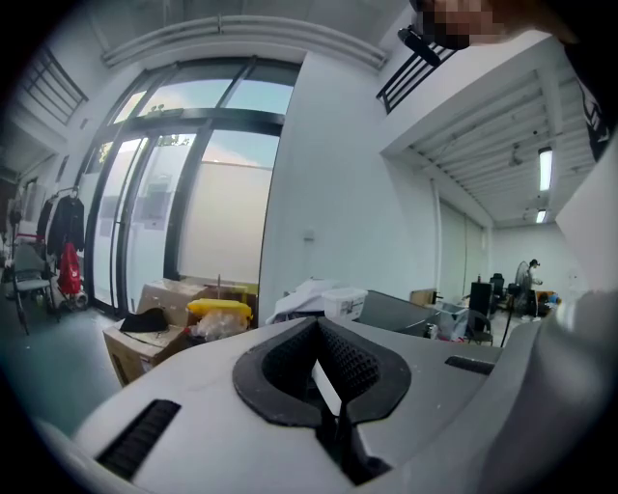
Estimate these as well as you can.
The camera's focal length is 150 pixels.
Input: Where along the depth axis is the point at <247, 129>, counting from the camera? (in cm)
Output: 142.9
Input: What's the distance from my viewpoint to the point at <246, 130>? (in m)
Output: 1.436
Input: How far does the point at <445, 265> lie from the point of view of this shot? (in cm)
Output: 208.6
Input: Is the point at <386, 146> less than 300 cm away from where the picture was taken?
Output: yes
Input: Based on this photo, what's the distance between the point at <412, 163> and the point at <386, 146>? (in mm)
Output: 586
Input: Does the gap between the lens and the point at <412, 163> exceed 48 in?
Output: yes
